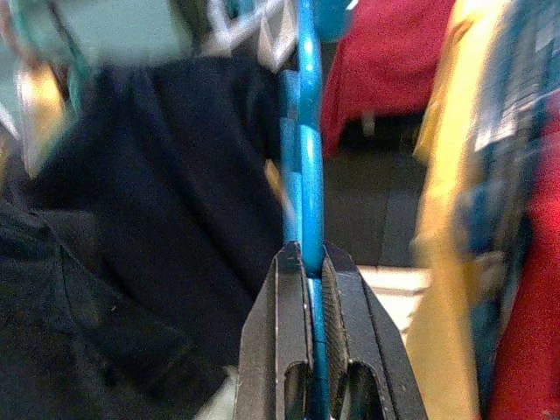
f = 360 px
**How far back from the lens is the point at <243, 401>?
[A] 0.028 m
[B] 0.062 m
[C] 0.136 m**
B

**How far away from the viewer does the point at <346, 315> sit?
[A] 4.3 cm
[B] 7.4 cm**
B

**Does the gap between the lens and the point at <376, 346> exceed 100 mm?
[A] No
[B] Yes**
A

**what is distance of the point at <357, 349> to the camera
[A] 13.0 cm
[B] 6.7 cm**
B

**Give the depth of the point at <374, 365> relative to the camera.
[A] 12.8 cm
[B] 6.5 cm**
B

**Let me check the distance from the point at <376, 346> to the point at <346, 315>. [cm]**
0.8 cm

